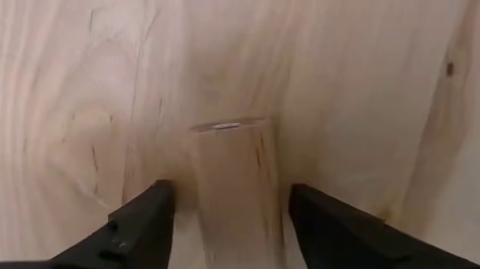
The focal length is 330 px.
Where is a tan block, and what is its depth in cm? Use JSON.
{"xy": [231, 203], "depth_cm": 9.6}
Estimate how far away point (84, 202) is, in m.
0.100
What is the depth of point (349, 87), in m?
0.093
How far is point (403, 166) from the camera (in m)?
0.098
